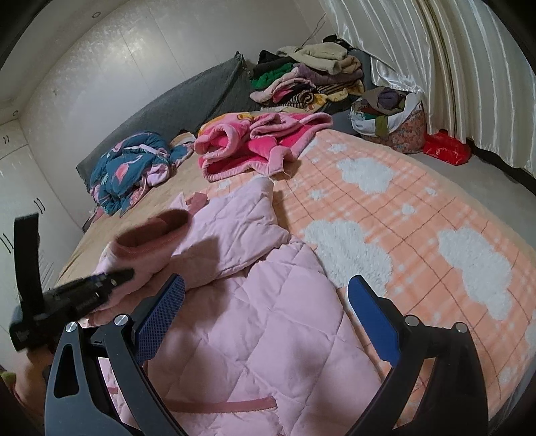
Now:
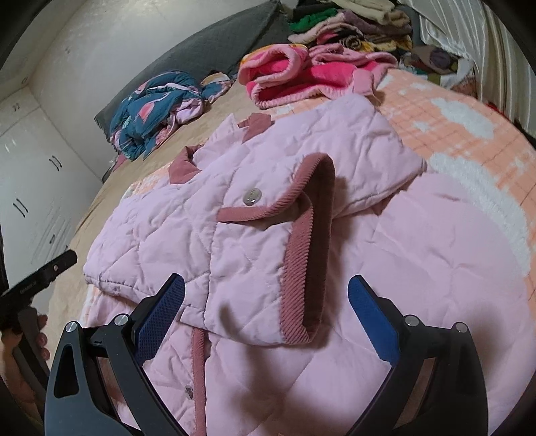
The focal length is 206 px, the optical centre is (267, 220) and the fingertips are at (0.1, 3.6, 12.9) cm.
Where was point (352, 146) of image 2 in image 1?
[232, 231]
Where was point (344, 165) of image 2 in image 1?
[223, 246]
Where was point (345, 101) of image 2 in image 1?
[247, 188]
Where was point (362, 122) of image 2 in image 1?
[245, 211]
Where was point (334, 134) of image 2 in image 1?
[225, 222]
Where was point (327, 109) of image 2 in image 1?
[233, 196]
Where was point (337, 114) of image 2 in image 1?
[234, 203]
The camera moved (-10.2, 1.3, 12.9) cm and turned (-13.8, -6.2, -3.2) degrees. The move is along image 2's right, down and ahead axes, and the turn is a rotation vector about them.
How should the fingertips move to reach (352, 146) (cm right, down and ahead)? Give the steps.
Same point in image 1: (232, 231)
Lens distortion: too large to triangulate
Estimated depth ~ 18.1 cm
Right of the camera ~ 8.4 cm
Down from the camera ~ -7.2 cm
Offset = (right, down, depth) - fingertips = (8.4, -7.2, 18.1) - (0.1, 3.6, 12.9) = (8.3, -10.8, 5.2) cm
Between the fingers? no
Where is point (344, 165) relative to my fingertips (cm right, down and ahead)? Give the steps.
Same point in image 1: (223, 246)
Lens distortion: too large to triangulate
Estimated depth ~ 17.5 cm
Right of the camera ~ 7.1 cm
Down from the camera ~ -5.0 cm
Offset = (right, down, depth) - fingertips = (7.1, -5.0, 17.5) - (0.1, 3.6, 12.9) = (7.0, -8.6, 4.6) cm
Between the fingers? no
